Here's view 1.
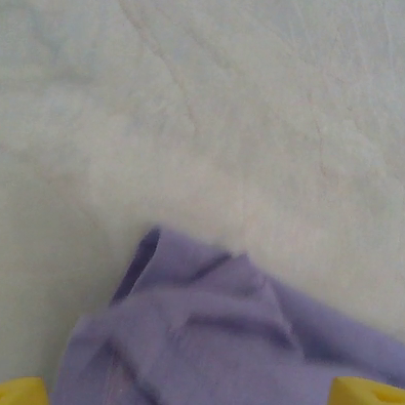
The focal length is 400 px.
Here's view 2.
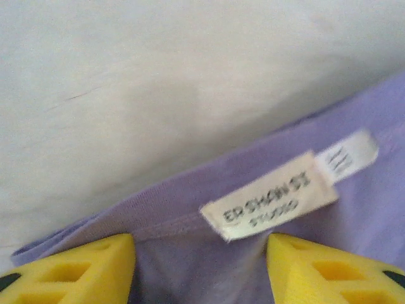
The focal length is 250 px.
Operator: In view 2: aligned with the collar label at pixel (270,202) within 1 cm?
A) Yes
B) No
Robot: B) No
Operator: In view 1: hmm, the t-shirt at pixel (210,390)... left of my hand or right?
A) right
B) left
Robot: A) right
